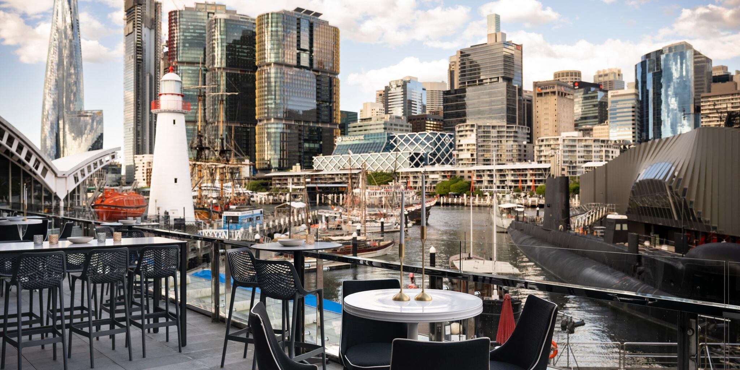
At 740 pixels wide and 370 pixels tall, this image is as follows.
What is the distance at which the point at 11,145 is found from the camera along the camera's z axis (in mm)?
26469

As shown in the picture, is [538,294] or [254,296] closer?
[538,294]

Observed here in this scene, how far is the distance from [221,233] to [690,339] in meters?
27.8

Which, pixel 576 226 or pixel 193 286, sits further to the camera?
pixel 576 226

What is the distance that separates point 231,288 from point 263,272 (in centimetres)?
225

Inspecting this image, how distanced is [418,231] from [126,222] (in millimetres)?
56231

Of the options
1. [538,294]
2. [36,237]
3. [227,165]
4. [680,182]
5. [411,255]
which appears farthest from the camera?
[227,165]

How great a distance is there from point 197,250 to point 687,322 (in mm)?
5999

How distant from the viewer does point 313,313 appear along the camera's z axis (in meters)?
5.53

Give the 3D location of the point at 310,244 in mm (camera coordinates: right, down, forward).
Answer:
(-573, 570, 5285)

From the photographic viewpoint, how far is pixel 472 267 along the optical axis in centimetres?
539

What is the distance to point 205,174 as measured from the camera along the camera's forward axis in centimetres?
5850

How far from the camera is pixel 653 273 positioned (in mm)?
11594

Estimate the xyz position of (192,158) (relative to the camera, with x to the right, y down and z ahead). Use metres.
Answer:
(-18.27, -2.76, 56.25)

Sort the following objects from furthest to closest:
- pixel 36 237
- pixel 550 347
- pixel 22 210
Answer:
pixel 22 210 > pixel 36 237 > pixel 550 347

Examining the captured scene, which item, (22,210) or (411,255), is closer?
(22,210)

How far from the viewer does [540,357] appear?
9.86 ft

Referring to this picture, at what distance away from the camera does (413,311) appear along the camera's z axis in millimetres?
3002

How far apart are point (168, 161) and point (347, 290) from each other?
18.7m

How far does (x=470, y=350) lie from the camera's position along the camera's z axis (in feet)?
7.95

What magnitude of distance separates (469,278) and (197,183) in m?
51.4

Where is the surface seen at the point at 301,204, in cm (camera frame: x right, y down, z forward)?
(-794, 225, 6388)

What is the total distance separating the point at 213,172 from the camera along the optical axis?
60.6m
